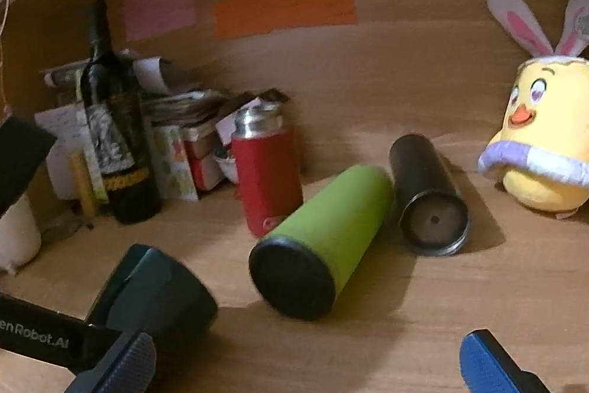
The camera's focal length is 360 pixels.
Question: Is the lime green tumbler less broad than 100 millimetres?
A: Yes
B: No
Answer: A: Yes

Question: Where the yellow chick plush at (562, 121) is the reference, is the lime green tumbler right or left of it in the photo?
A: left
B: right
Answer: A: left

